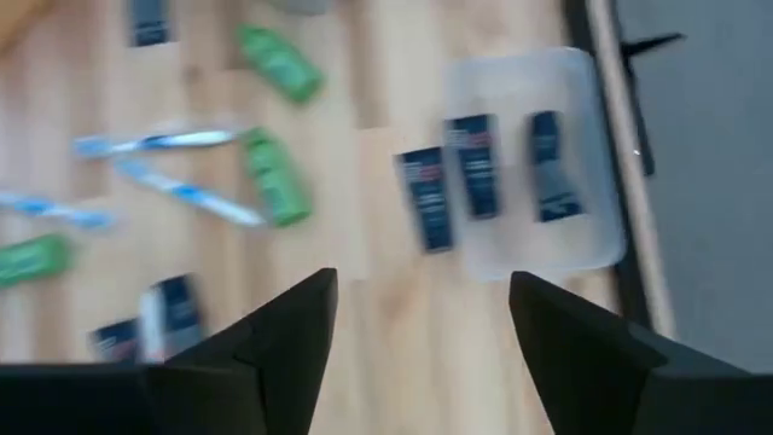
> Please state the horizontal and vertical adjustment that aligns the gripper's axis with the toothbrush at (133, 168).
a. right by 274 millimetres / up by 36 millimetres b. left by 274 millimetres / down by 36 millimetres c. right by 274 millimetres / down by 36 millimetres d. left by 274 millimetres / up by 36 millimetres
b
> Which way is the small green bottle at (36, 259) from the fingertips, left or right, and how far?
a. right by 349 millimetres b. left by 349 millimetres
b
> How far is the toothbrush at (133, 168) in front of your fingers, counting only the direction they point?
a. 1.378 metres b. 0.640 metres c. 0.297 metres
c
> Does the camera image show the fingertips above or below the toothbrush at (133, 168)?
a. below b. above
a
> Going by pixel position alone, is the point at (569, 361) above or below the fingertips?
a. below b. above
a
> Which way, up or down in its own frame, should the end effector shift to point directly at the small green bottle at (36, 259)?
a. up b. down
b
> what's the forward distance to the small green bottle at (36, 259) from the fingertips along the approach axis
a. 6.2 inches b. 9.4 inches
b
